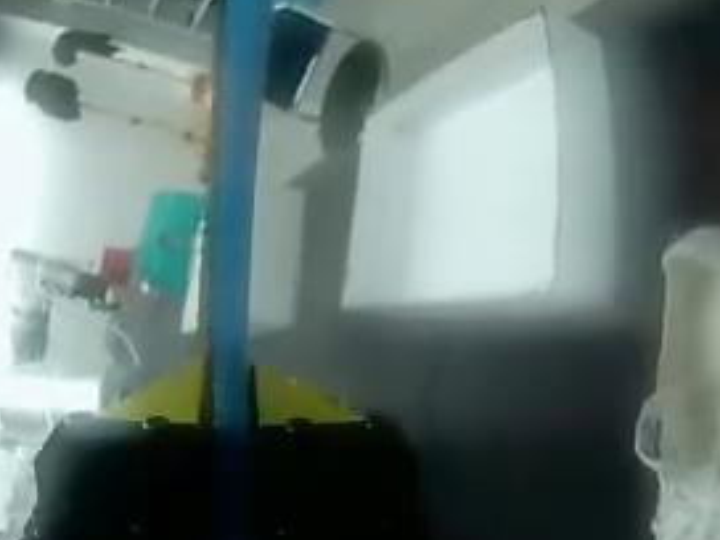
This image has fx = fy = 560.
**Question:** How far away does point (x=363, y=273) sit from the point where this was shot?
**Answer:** roughly 75.7 cm

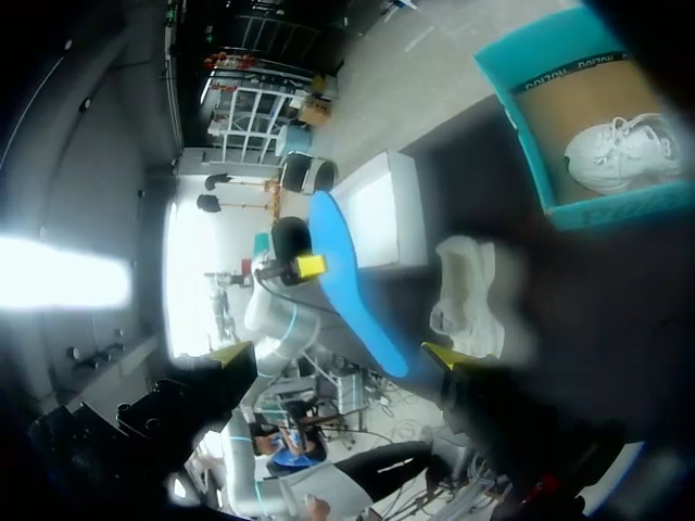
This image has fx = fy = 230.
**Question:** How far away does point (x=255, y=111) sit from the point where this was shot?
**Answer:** roughly 285.0 cm

